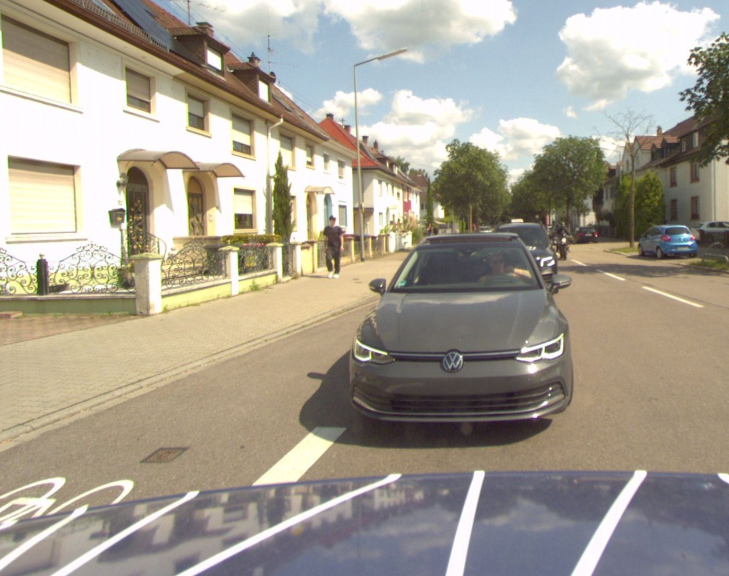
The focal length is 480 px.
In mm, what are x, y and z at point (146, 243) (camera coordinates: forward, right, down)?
(15352, -5852, -1340)

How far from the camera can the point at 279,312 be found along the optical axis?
9.96 metres

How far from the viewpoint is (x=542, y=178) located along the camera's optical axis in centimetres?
4361

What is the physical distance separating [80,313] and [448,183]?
20209 mm

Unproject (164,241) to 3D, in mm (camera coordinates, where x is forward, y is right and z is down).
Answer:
(15579, -5496, -1433)

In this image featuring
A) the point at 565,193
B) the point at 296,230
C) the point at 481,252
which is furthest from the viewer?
the point at 565,193

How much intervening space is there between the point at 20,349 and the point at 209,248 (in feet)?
26.5

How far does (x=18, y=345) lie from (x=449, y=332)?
22.7 feet

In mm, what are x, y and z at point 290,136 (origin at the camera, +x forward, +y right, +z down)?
(23517, -3272, -7224)

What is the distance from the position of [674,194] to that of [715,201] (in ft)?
25.3

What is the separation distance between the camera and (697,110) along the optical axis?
12683mm

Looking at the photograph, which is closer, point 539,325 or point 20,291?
point 539,325

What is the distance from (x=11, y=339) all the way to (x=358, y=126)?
14.7 meters

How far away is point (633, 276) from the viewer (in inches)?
516

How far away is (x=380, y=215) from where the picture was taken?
135ft

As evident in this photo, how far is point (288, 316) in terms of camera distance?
9.52 meters

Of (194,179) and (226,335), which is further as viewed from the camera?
(194,179)

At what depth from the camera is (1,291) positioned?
1121cm

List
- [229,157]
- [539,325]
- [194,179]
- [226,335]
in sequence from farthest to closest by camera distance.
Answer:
[229,157], [194,179], [226,335], [539,325]

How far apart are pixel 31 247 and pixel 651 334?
1219 cm

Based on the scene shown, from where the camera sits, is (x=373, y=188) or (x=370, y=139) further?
(x=370, y=139)

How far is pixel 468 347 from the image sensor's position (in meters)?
3.43

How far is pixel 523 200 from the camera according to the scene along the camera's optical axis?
221 ft
